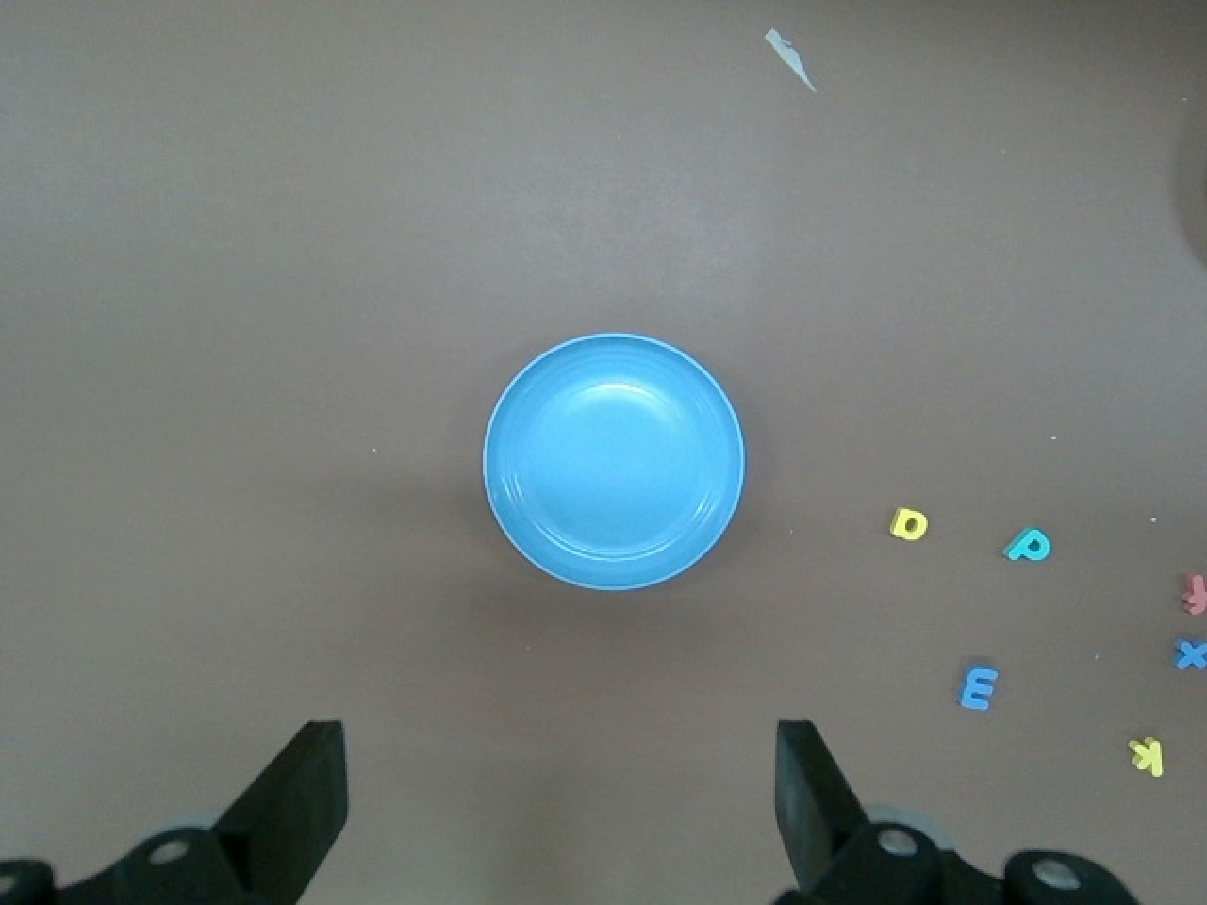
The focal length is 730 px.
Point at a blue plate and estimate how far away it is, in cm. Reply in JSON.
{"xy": [613, 462], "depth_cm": 57.0}
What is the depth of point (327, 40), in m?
0.526
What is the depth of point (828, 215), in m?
0.549
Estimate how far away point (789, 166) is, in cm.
54.3
